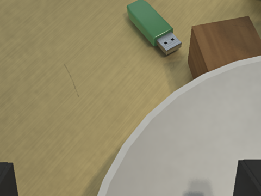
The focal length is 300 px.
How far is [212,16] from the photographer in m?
0.210

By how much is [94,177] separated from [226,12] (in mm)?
145

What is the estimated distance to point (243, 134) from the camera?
0.485ft

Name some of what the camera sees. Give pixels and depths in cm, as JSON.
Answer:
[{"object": "plug", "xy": [153, 26], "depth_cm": 19.8}, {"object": "block", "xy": [222, 44], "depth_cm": 15.6}]

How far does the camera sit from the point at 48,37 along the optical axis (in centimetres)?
21.4

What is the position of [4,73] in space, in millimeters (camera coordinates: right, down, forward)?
(-85, -17, 201)

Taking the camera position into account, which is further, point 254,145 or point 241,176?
point 254,145

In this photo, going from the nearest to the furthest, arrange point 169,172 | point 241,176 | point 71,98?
point 241,176 < point 169,172 < point 71,98

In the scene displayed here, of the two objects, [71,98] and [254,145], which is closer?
[254,145]

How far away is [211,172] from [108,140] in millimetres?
59

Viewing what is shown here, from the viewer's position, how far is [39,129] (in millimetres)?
176

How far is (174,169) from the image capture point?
0.450ft

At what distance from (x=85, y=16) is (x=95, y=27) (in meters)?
0.015

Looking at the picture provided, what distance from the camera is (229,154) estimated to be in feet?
0.481

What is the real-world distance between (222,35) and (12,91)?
13.3cm

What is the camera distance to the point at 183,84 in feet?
0.602

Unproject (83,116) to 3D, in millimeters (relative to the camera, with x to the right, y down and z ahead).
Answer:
(-28, 11, 178)

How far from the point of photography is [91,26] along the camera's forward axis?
0.217 meters
